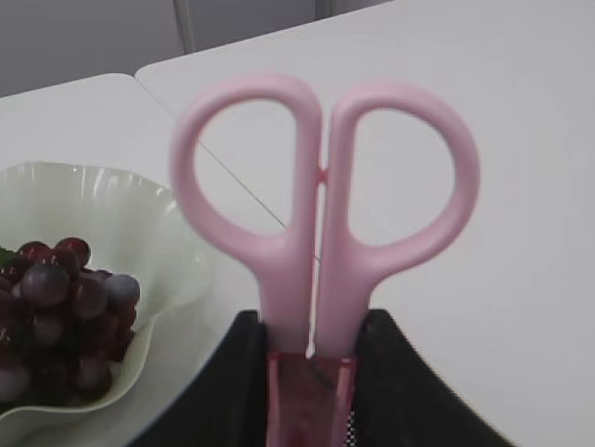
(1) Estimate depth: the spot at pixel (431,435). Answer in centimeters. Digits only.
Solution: 7.5
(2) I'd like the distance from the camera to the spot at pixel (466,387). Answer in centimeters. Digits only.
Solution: 30.7
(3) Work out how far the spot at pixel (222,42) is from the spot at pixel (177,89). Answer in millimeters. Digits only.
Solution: 581
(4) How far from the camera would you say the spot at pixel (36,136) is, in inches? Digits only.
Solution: 21.8
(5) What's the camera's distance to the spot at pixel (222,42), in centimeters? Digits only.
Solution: 116.6
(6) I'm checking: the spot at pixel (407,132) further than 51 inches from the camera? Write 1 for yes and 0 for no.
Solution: 0
